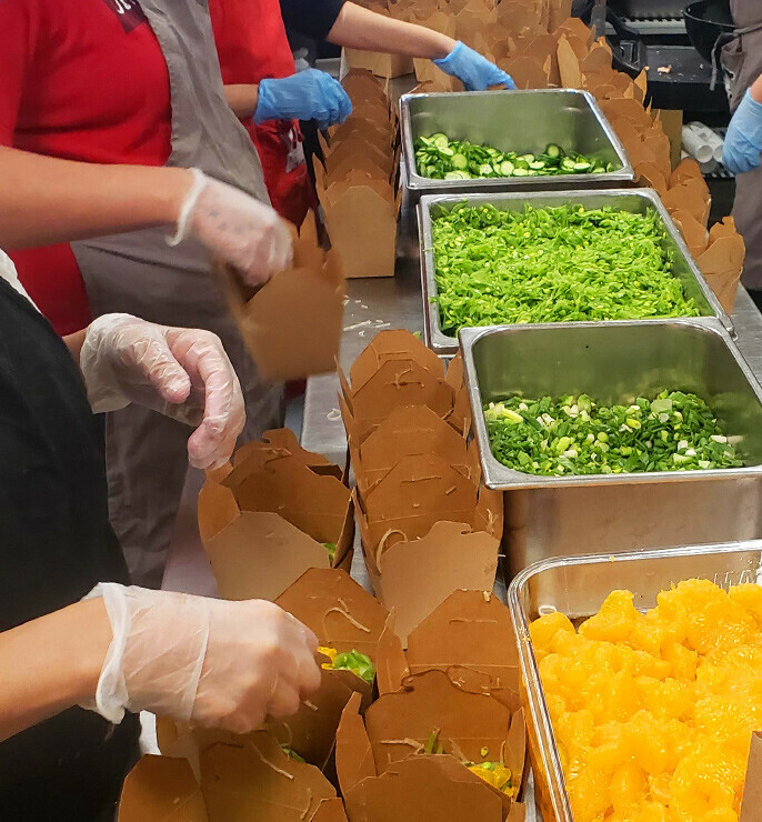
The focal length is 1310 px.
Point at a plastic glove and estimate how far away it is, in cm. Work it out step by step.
Pixel: (203, 658)
Edges: (108, 649), (319, 671)
Apparent size = √((319 - 108)² + (671 - 649)²) = 212 px
Physical size ≈ 15.0 cm
Distance from the camera = focal length × physical size / apparent size = 1310 × 15.0 / 212 = 92.7 cm
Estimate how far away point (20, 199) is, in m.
1.193
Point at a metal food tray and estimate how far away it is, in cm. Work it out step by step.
Pixel: (555, 200)
Edges: (420, 249), (687, 247)
Apparent size = √((687 - 420)² + (249 - 247)²) = 267 px
Physical size ≈ 33.2 cm
Distance from the camera = focal length × physical size / apparent size = 1310 × 33.2 / 267 = 162.9 cm
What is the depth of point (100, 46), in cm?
131.1
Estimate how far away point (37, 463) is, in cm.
105.3
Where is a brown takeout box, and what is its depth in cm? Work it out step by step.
Pixel: (338, 632)
Edges: (313, 763), (344, 572)
Apparent size = √((344 - 313)² + (763 - 572)²) = 193 px
Physical size ≈ 15.1 cm
Distance from the camera = focal length × physical size / apparent size = 1310 × 15.1 / 193 = 102.5 cm
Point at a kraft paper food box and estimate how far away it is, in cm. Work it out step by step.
Pixel: (292, 312)
Edges: (274, 379), (312, 217)
Apparent size = √((312 - 274)² + (379 - 217)²) = 166 px
Physical size ≈ 16.3 cm
Distance from the camera = focal length × physical size / apparent size = 1310 × 16.3 / 166 = 128.6 cm
